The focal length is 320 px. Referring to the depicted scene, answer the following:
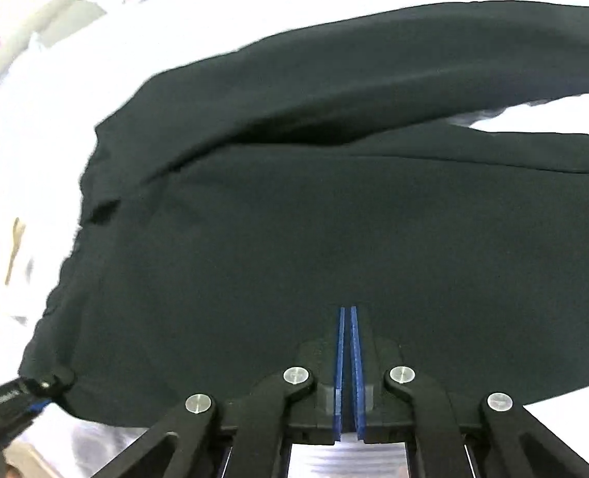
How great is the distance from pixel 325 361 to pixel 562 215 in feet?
0.715

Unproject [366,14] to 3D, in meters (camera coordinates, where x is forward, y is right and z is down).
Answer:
(0.338, 0.084, -0.296)

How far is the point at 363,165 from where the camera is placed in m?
0.230

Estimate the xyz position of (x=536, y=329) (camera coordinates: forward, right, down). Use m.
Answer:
(0.160, 0.156, 0.063)

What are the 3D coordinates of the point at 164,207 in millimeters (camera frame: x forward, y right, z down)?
(275, -121, -28)

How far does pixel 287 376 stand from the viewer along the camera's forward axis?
3.16 inches

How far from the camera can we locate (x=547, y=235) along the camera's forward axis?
17.8cm

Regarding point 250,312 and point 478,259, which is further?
point 250,312

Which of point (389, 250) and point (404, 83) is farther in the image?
point (404, 83)

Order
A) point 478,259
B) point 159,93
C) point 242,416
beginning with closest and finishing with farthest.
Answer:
point 242,416
point 478,259
point 159,93

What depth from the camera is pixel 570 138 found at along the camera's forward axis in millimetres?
195

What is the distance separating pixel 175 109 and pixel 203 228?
0.581ft

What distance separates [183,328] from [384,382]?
19.2 centimetres

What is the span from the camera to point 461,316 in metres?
0.180

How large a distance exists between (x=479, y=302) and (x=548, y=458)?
0.516 ft

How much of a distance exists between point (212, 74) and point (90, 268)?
0.916ft

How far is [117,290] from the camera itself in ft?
0.932

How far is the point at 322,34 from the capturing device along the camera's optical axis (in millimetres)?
327

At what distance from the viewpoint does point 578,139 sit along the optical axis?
0.630 feet

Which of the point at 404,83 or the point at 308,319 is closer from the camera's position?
the point at 308,319

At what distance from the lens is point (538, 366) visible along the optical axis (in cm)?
15.1

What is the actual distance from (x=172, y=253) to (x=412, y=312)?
7.55 inches

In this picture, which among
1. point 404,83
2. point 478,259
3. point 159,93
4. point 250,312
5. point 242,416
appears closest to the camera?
point 242,416
